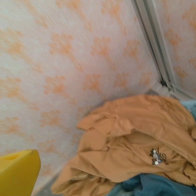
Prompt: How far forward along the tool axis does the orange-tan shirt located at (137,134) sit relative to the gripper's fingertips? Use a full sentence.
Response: To be level with the orange-tan shirt located at (137,134), the gripper must still advance 18.5 cm.

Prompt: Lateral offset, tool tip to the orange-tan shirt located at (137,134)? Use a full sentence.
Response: The sideways correction needed to align the end effector with the orange-tan shirt located at (137,134) is 3.7 cm right.

